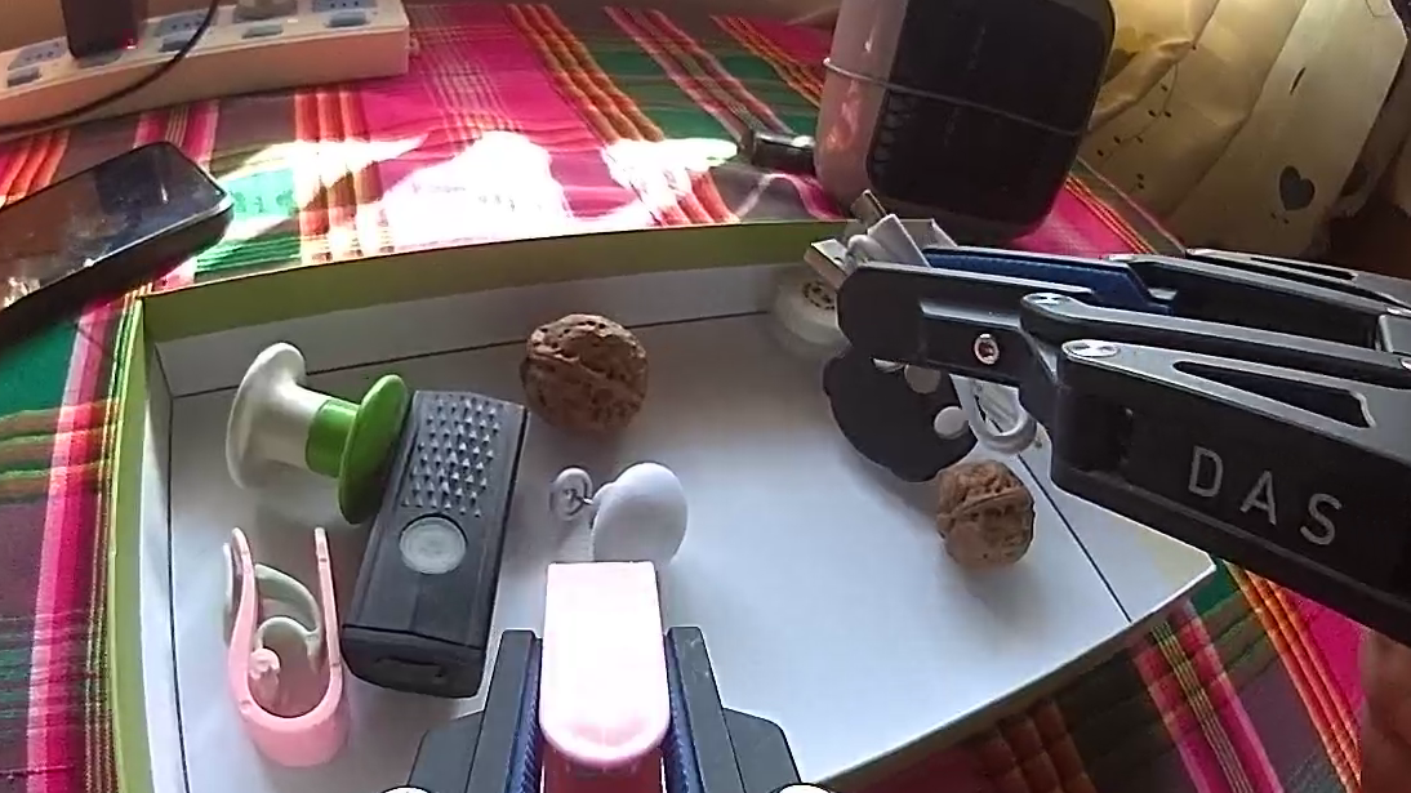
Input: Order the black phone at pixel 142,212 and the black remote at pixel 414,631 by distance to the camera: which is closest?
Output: The black remote, I think.
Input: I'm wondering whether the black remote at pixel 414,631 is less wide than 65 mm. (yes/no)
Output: Yes
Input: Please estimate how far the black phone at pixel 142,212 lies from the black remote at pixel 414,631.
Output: It's about 19 cm.
